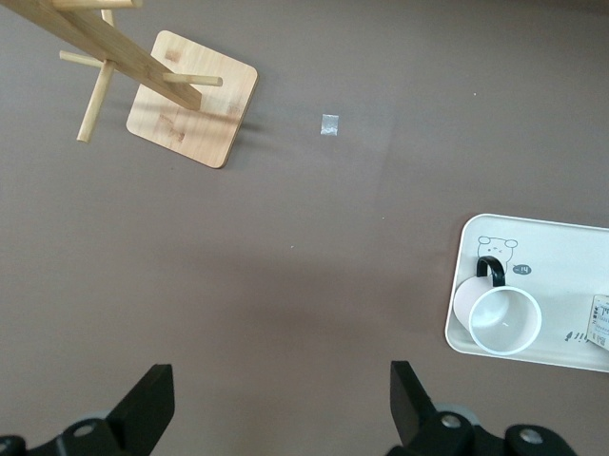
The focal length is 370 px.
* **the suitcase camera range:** not in frame
* **cup visible:** yes
